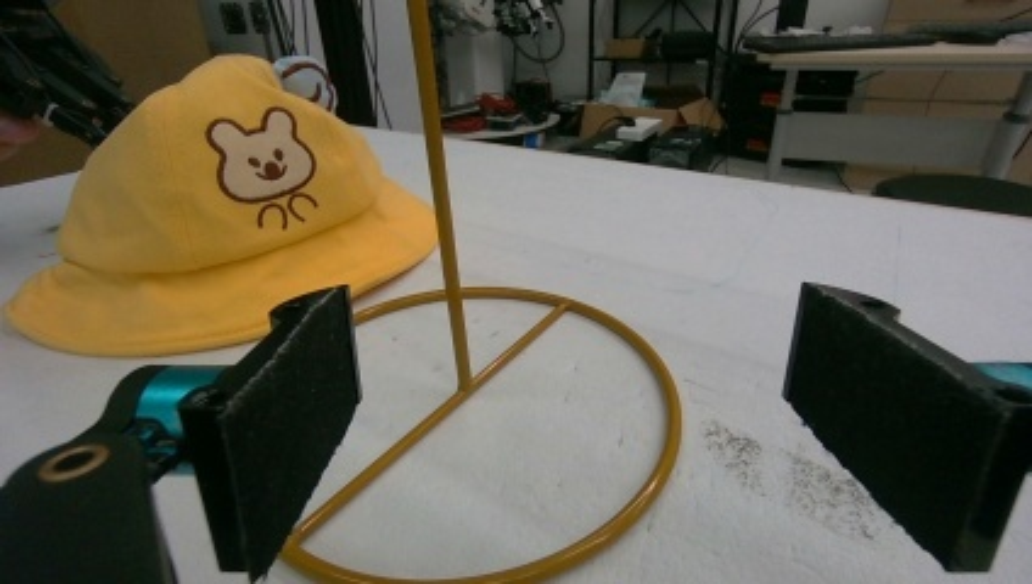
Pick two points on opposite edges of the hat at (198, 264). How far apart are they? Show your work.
True size ≈ 15.9 cm
Edge pixels: (108, 354), (341, 122)
Apparent size = √((341 − 108)² + (354 − 122)²) = 329 px
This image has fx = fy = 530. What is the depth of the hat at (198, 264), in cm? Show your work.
Depth = focal length × true size / apparent size = 530 × 15.9 / 329 = 25.6 cm
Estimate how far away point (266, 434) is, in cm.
6.9
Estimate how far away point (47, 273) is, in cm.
28.8
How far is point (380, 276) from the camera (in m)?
0.283
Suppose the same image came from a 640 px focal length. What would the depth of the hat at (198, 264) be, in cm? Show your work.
Depth = focal length × true size / apparent size = 640 × 15.9 / 329 = 30.9 cm
